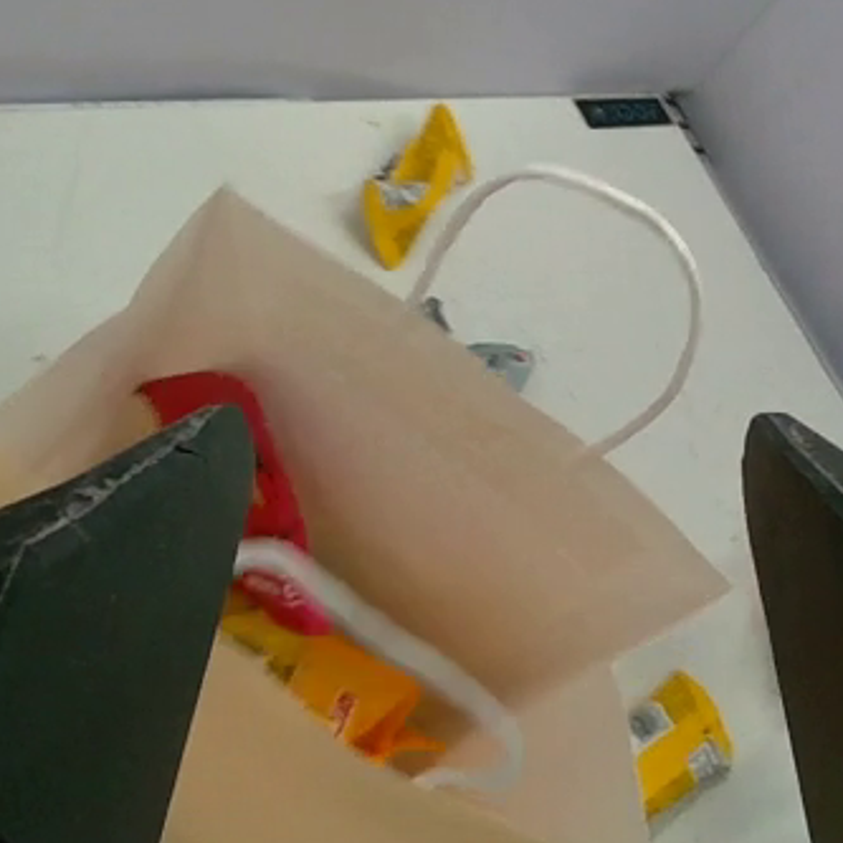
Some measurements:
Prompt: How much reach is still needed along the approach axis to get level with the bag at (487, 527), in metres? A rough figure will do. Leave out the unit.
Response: 0.10

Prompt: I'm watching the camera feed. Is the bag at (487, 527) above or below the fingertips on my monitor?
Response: below

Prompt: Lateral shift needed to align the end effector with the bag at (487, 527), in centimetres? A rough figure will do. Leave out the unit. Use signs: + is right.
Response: -1

